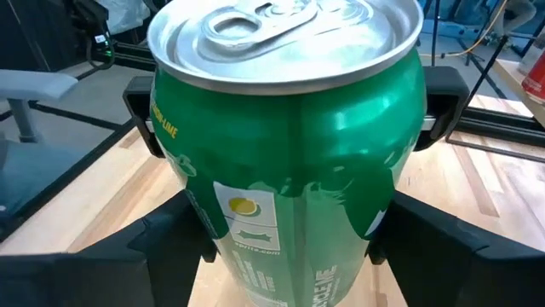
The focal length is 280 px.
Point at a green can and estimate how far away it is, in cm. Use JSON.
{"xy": [288, 95], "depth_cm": 5.4}
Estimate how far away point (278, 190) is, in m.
0.062
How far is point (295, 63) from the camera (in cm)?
6.0
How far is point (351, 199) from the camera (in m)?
0.066
